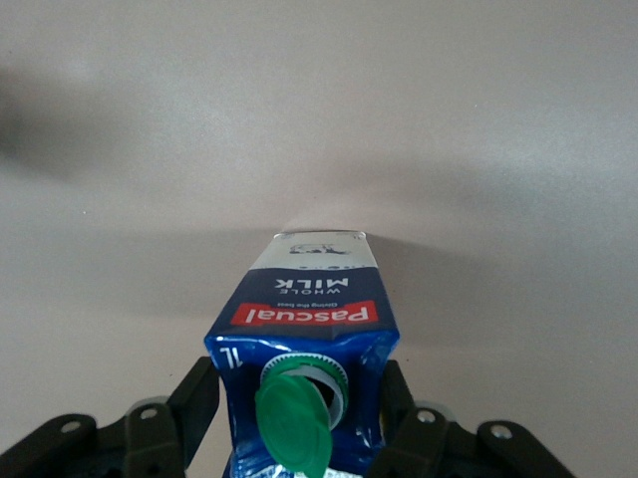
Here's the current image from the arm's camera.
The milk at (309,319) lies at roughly 5in from the camera.
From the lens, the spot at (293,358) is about 5in away.
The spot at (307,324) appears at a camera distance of 5in.
